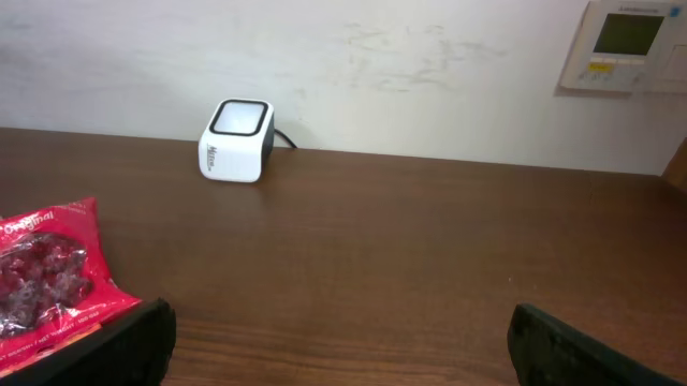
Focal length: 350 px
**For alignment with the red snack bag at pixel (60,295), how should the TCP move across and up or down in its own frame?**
Left by 0.207 metres, then down by 0.104 metres.

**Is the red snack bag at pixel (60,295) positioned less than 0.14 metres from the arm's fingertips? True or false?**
False.

